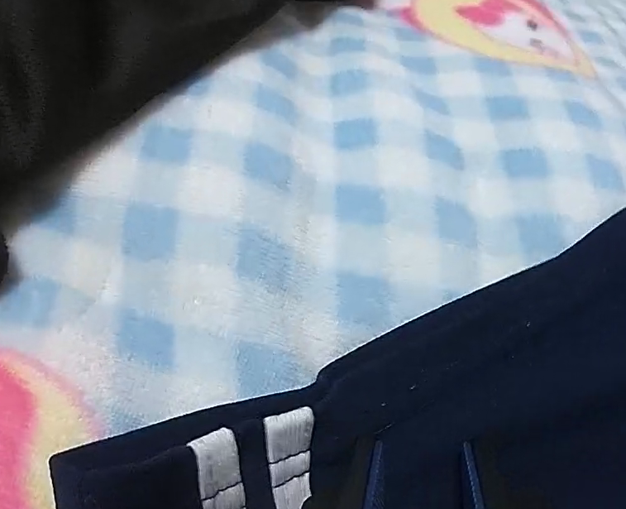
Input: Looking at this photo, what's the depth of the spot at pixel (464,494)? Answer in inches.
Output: around 3.5 inches
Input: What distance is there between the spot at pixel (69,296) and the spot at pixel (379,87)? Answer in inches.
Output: around 4.9 inches
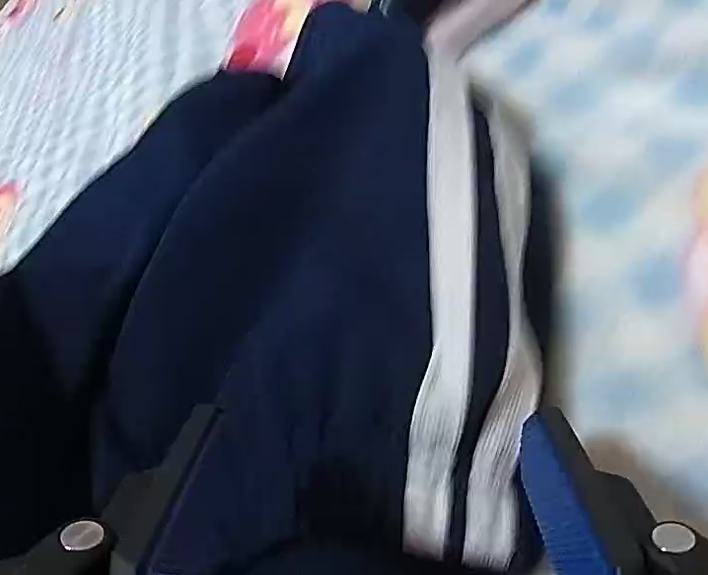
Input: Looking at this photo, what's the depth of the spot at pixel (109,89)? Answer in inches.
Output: around 18.5 inches
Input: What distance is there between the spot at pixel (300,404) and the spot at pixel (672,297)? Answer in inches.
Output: around 3.9 inches
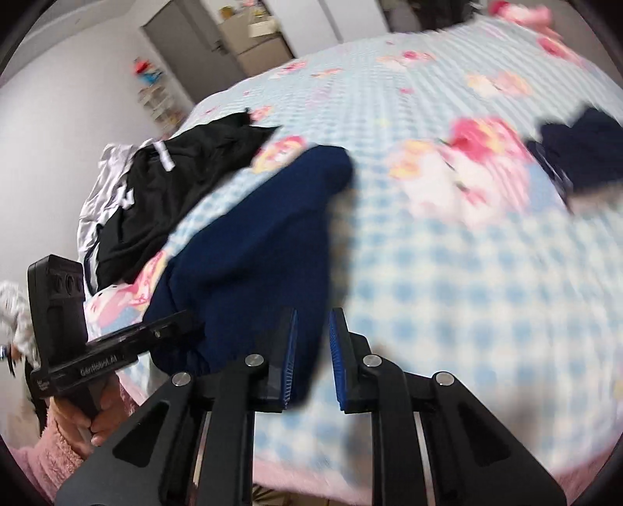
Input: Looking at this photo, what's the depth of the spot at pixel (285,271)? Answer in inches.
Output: around 7.4 inches
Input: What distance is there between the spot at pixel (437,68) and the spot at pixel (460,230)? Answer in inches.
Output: around 21.2 inches
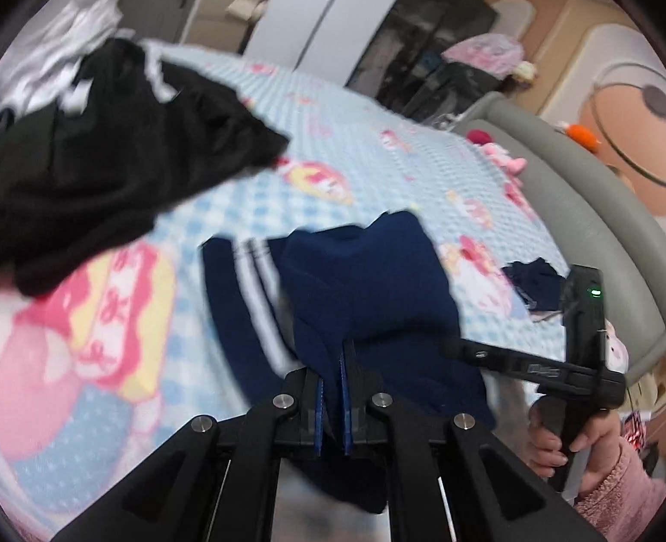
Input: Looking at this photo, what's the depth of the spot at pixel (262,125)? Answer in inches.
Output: around 13.2 inches
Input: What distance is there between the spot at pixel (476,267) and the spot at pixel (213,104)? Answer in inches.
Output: around 19.5 inches
